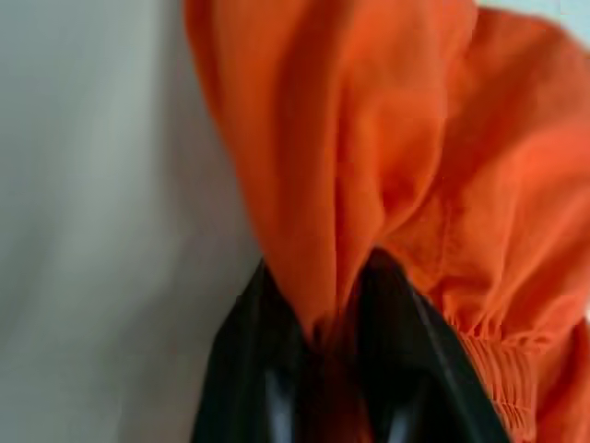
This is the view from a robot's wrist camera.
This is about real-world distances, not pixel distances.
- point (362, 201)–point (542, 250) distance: 75 millimetres
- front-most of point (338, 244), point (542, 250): point (338, 244)
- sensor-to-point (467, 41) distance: 111 millimetres
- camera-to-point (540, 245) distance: 109 millimetres
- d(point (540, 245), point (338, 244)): 78 millimetres
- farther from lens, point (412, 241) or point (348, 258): point (412, 241)
